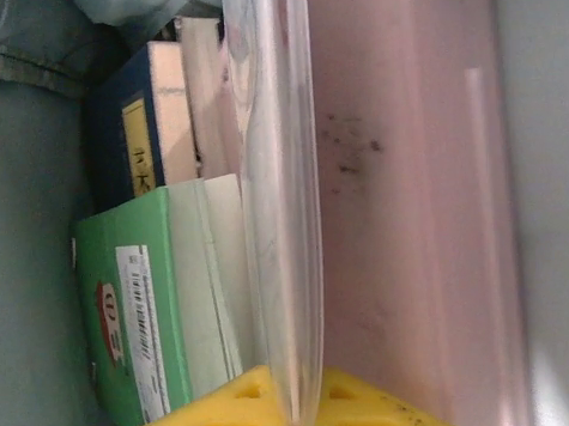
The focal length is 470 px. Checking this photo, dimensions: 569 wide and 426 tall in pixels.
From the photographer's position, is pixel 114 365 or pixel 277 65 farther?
pixel 114 365

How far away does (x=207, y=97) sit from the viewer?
15.2 cm

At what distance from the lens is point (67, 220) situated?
0.710 ft

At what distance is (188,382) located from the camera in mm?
128

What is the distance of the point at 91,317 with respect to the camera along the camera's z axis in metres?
0.209

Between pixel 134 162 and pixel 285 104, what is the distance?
0.107 m

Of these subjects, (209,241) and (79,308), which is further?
(79,308)

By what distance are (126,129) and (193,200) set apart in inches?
2.50

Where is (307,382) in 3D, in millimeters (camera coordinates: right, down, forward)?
(4, 28, 78)

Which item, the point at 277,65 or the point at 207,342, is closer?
the point at 277,65

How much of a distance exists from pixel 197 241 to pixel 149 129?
0.161ft

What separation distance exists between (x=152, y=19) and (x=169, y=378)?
0.404ft

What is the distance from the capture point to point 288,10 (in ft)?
0.265

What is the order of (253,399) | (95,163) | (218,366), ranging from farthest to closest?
(95,163), (218,366), (253,399)

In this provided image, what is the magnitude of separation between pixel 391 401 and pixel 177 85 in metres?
0.115

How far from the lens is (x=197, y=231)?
129 millimetres

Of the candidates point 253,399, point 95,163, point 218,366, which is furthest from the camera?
point 95,163

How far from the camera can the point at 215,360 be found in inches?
4.97

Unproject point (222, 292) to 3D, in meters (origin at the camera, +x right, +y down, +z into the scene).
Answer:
(-0.017, 0.022, 0.128)

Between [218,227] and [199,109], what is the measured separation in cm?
4.5

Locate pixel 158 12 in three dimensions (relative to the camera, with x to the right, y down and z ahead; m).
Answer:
(-0.044, -0.070, 0.165)

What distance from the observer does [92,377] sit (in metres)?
0.219

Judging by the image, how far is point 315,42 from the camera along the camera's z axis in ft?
0.348
